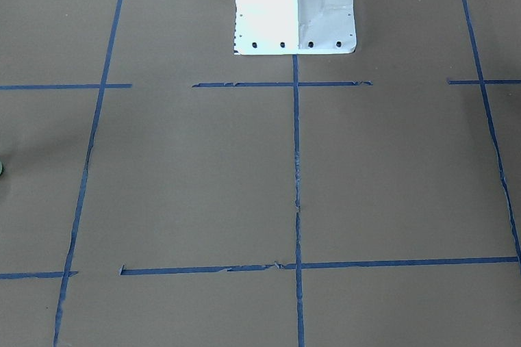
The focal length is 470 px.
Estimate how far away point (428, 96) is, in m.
1.00
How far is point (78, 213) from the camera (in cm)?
85.5
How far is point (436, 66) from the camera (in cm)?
103.3
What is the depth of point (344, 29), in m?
1.05
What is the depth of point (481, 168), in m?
0.93
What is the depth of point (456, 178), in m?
0.92
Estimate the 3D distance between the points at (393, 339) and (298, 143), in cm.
41.4
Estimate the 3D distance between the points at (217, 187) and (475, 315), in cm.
51.8
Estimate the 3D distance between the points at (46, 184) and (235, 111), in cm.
37.9
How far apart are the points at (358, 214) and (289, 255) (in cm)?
15.0
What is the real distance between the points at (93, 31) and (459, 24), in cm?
81.3
